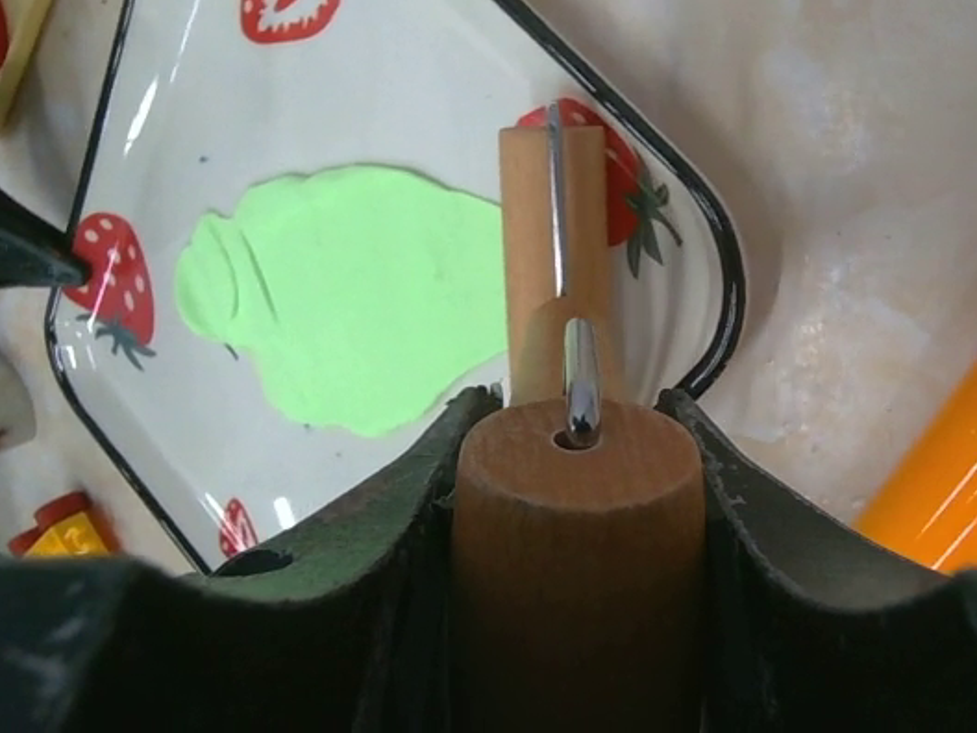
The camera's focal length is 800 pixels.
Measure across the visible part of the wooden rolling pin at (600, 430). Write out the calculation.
Physical size ~ 2.8 cm
Opposite edges: (474, 430), (685, 430)
Size in the image = 685 - 474 = 211 px
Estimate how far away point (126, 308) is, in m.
0.408
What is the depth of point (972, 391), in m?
0.188
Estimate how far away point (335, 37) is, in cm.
28.6
